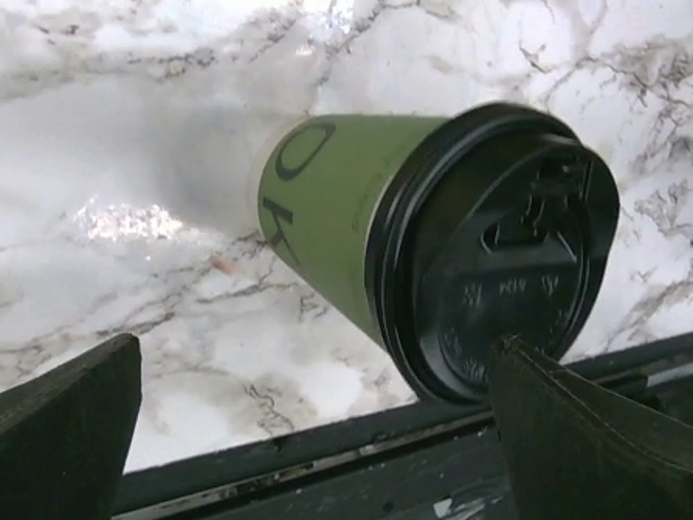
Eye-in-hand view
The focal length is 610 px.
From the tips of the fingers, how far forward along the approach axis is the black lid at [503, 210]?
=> 3.2 cm.
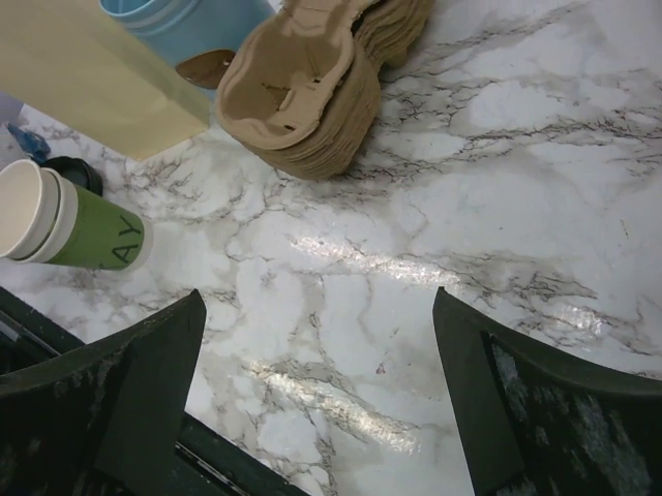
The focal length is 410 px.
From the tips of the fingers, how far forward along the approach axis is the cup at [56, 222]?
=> 15.6 cm.
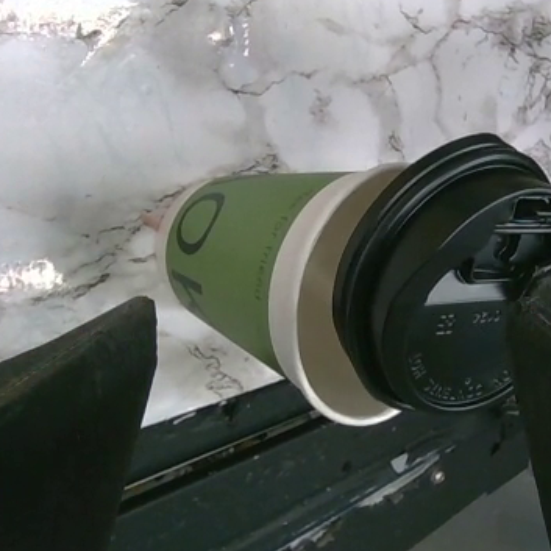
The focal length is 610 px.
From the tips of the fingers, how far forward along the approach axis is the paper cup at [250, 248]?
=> 4.2 cm.
